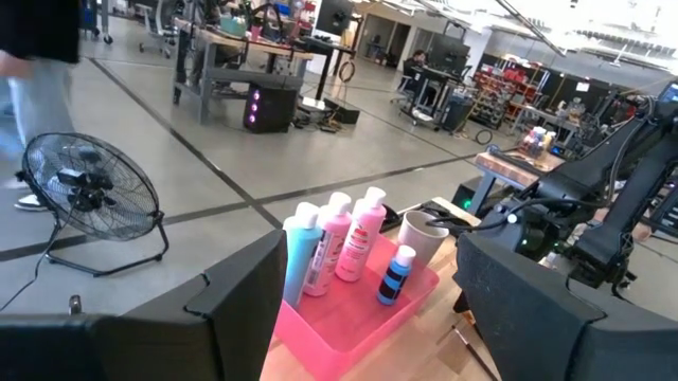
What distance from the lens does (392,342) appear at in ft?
1.594

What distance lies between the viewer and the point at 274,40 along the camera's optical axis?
3541 mm

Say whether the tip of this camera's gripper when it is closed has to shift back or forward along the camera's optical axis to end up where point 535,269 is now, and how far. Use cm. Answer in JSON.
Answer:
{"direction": "back", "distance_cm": 3.2}

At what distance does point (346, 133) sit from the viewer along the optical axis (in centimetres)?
450.9

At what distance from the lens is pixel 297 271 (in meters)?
0.433

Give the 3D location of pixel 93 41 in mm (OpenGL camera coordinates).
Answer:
(-3667, 2248, -5028)

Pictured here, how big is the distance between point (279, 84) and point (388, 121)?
230.0 centimetres

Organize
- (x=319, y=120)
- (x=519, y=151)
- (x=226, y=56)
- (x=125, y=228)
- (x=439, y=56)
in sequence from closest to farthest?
1. (x=125, y=228)
2. (x=519, y=151)
3. (x=226, y=56)
4. (x=319, y=120)
5. (x=439, y=56)

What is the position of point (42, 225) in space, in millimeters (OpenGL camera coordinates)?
(-1429, -157, -1625)

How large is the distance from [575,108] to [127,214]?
517.7cm

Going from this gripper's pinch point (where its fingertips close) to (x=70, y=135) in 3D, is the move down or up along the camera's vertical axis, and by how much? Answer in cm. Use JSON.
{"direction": "up", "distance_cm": 23.3}

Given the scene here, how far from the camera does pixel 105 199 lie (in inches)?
55.62

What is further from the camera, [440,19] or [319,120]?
[440,19]

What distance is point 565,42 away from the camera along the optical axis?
471.1 cm

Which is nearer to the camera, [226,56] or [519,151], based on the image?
[519,151]

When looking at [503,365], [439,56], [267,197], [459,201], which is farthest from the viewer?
[439,56]

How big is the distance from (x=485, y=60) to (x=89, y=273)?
18.212 feet

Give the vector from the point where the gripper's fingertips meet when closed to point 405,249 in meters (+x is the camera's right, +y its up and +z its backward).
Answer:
(0.088, -0.066, -0.415)

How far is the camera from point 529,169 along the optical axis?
5.669 feet

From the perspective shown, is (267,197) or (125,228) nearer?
(125,228)

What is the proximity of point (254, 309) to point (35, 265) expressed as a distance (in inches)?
73.12

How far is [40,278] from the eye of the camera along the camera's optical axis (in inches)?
54.00

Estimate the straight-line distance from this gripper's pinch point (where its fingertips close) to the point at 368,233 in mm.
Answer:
424

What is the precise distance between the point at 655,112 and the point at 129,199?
163.4 cm

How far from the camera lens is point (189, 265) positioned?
1684mm

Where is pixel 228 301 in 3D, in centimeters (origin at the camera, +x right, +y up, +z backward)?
(-2.2, -2.1, -6.6)

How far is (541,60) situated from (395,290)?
5.631m
